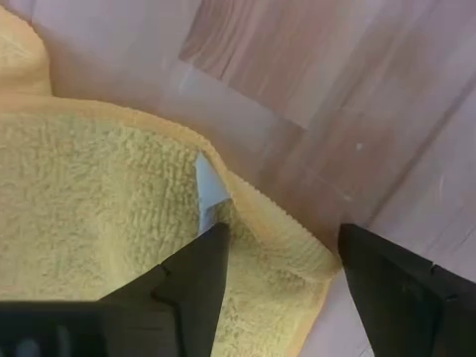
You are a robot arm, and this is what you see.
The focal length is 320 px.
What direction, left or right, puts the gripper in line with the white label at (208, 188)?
Left.
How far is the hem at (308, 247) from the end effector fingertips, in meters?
0.01 meters.
